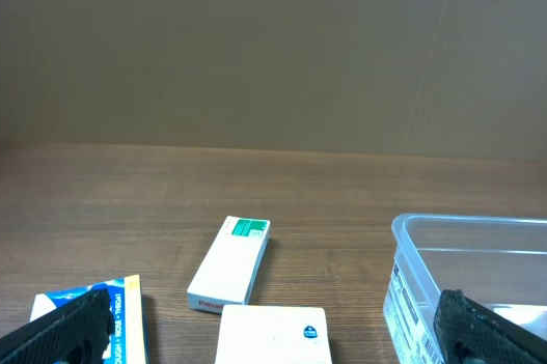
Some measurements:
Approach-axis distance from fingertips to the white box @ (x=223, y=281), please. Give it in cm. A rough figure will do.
About 16 cm along the axis.
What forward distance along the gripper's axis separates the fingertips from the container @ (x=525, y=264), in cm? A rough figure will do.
About 17 cm.
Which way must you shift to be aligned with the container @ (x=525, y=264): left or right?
That's right.
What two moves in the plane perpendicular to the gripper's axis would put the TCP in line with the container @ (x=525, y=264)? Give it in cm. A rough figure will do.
To center the container @ (x=525, y=264) on the tool axis, the gripper moves 22 cm right and 12 cm down.
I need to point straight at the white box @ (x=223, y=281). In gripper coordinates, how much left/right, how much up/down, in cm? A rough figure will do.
Move the gripper 5 cm left and 14 cm down.
